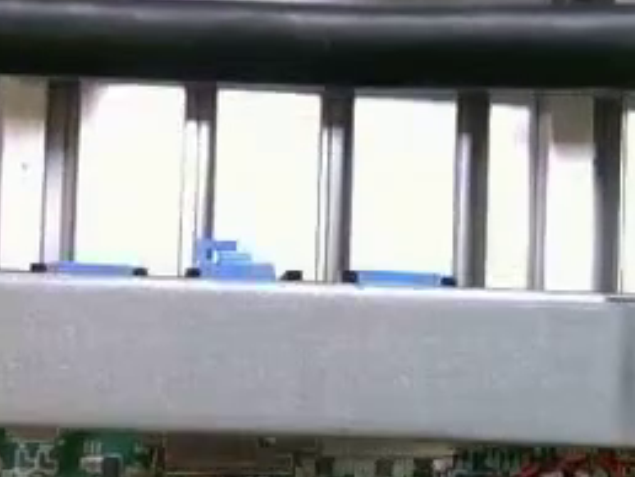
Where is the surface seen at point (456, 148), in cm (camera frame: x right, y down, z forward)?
(3.9, -2.5, 29.4)

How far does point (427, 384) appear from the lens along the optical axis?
0.106 meters

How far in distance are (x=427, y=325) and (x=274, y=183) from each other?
17.9 centimetres

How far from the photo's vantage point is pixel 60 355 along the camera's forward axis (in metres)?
0.099

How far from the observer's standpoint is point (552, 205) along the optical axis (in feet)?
0.971

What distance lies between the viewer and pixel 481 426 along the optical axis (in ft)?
0.348

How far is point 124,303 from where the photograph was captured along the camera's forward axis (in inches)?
3.96

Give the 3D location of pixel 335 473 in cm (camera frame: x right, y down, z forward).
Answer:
(0.5, 6.2, 25.4)

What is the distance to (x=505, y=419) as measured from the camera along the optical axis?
107 mm

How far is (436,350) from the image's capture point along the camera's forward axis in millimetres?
106

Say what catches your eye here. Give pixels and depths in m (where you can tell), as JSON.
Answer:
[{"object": "black cable", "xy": [178, 35]}, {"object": "computer case", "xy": [131, 350], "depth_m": 0.100}]

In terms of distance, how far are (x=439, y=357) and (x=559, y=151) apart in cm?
20.4

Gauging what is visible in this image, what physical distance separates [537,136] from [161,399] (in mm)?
218

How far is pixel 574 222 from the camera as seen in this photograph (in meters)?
0.296
